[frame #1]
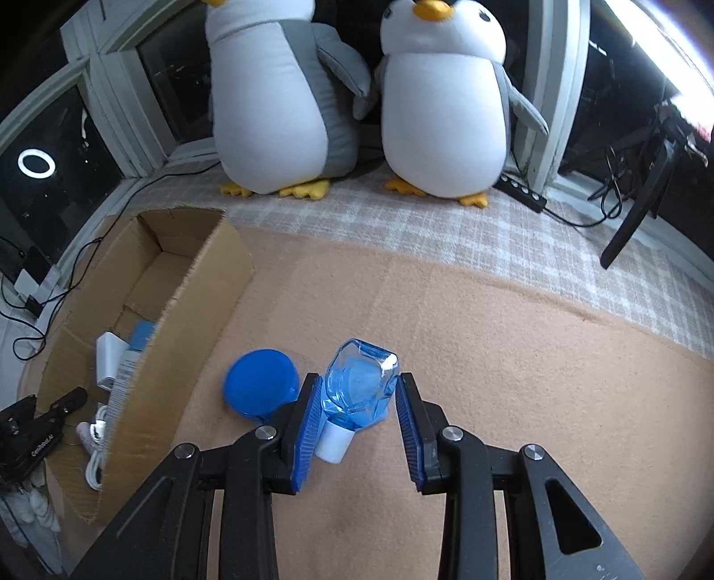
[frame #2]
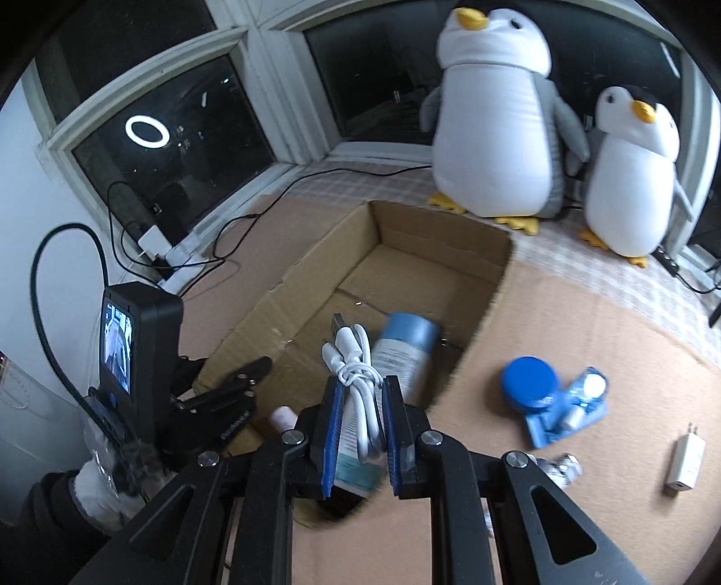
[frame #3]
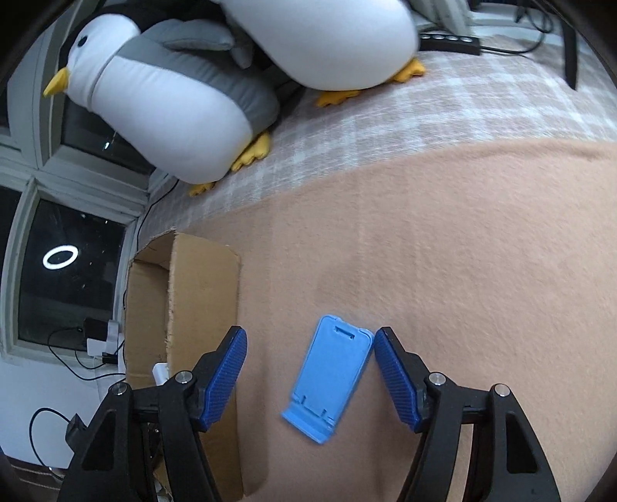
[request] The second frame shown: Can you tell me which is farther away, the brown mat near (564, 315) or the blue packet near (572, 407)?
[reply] the brown mat
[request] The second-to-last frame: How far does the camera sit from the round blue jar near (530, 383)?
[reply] 18 centimeters
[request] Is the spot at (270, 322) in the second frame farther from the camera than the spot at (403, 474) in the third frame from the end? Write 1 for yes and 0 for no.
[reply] 1
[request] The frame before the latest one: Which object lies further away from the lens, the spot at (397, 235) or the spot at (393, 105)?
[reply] the spot at (393, 105)
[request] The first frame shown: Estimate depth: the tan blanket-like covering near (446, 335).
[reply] 18 centimeters
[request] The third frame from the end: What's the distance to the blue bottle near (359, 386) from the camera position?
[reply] 12 centimeters
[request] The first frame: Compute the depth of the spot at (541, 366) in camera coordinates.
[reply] 16 centimeters
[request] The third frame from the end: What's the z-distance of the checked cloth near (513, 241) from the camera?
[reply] 22 centimeters
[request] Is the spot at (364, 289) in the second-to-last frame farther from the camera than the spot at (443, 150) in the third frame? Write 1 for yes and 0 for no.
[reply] 1
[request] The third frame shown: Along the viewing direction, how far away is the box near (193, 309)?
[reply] 15 centimeters
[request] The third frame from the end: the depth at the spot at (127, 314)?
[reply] 22 centimeters
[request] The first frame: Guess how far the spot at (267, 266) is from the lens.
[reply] 23 centimeters
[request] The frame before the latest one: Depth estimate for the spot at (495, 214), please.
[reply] 30 centimeters
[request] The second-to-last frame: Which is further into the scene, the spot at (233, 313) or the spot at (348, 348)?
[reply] the spot at (233, 313)
